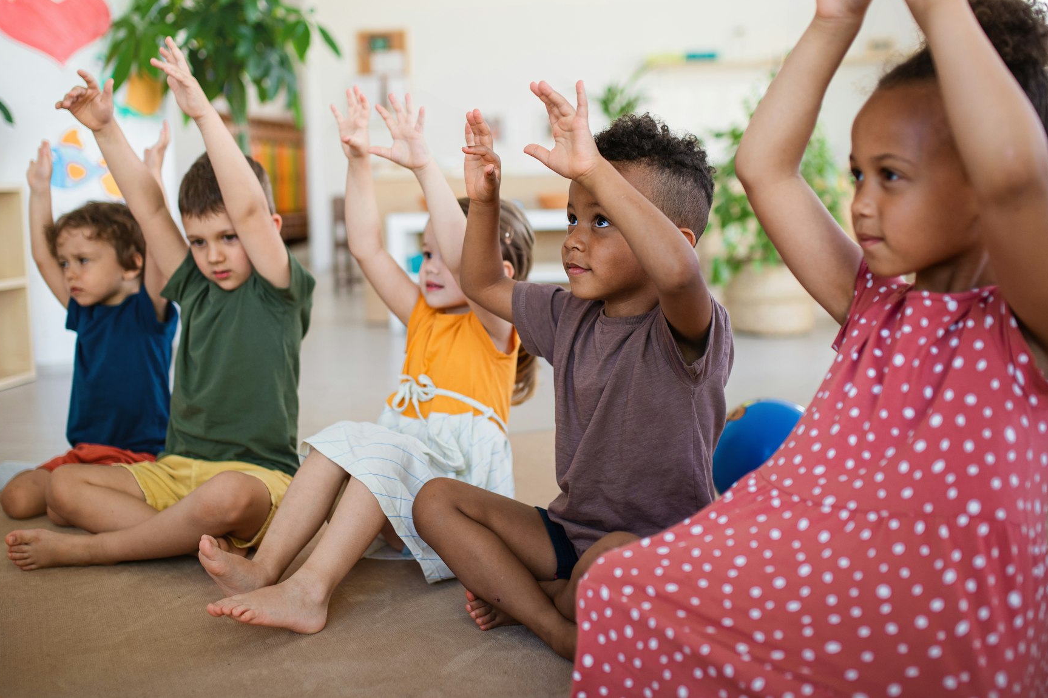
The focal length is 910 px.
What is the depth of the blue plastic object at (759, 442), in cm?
180.4
